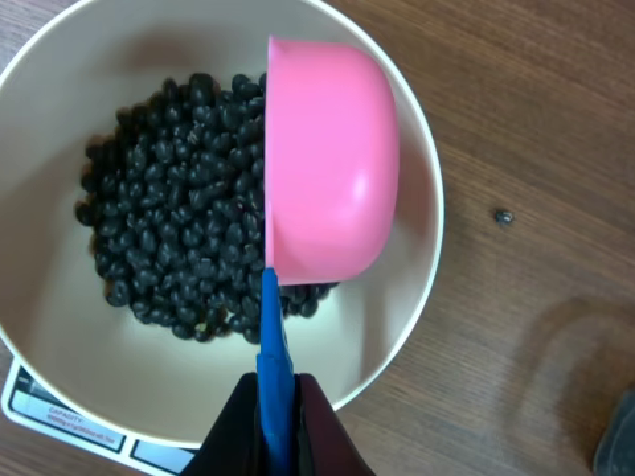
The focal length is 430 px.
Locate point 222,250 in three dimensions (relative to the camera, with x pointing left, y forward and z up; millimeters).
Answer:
(42, 188, -6)

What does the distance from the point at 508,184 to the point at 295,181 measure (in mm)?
196

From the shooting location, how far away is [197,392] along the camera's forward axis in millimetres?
177

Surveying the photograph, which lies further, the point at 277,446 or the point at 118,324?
the point at 118,324

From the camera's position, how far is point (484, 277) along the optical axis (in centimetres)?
26.9

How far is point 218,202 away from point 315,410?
5.05 inches

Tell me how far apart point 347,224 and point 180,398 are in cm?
10.8

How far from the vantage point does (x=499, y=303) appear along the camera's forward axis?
27.1 cm

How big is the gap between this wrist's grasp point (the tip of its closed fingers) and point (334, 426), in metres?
0.028

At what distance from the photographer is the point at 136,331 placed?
0.194 metres

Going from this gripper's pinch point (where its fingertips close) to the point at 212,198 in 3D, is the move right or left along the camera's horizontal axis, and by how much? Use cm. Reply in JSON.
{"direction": "left", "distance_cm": 3.8}

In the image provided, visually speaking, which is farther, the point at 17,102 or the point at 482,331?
the point at 482,331

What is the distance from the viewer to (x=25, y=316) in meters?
0.154

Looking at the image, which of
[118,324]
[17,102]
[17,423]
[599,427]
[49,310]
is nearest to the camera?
[17,102]

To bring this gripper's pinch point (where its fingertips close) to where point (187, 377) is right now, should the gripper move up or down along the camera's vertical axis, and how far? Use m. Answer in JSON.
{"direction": "down", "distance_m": 0.027}

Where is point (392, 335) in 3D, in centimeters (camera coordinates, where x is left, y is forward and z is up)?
(-2.7, 16.0, -3.6)

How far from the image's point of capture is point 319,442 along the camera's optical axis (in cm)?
6.4

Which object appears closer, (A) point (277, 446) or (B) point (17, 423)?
(A) point (277, 446)

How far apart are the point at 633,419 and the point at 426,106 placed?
21.8 centimetres

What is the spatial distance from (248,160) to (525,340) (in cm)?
20.4

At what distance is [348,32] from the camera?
0.148m

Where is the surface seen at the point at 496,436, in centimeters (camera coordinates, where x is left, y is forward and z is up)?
(-11.0, 27.5, -12.3)

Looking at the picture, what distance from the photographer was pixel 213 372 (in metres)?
0.190

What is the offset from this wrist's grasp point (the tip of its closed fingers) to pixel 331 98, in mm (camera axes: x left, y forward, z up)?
(-12, 23, 73)

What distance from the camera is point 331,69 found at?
121mm

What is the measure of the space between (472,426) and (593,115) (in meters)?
0.203

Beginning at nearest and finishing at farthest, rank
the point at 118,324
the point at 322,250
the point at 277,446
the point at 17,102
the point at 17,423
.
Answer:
1. the point at 277,446
2. the point at 322,250
3. the point at 17,102
4. the point at 118,324
5. the point at 17,423
